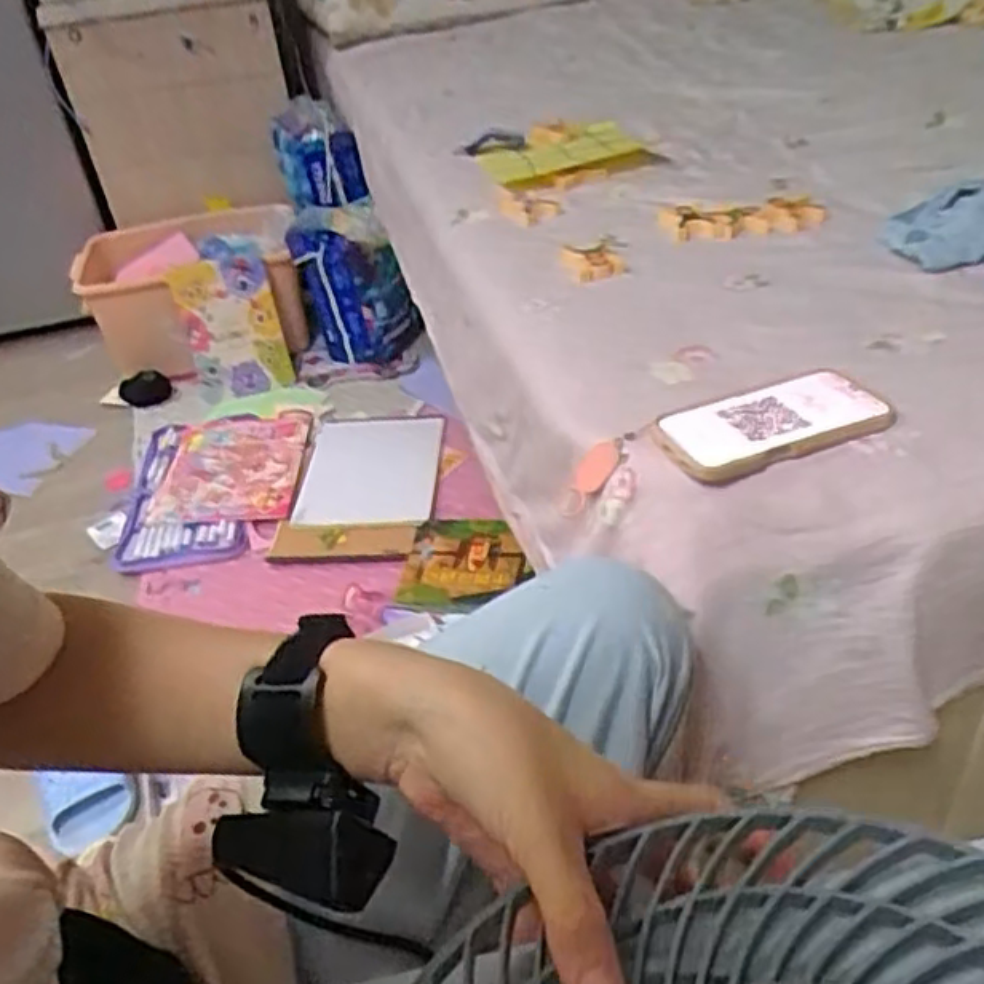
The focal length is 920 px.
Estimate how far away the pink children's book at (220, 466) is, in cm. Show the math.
Edge pixels: (148, 520), (311, 416)
Actual span across the view ≈ 30.8 cm
Span in the image = √((311 - 148)² + (520 - 416)²) = 193 px
Distance from the camera = focal length × actual span / span in the image = 920 × 30.8 / 193 = 146.8 cm
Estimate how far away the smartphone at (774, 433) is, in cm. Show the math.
Edge pixels: (670, 459), (878, 395)
Actual span across the view ≈ 15.2 cm
Span in the image = √((878 - 670)² + (459 - 395)²) = 218 px
Distance from the camera = focal length × actual span / span in the image = 920 × 15.2 / 218 = 64.1 cm
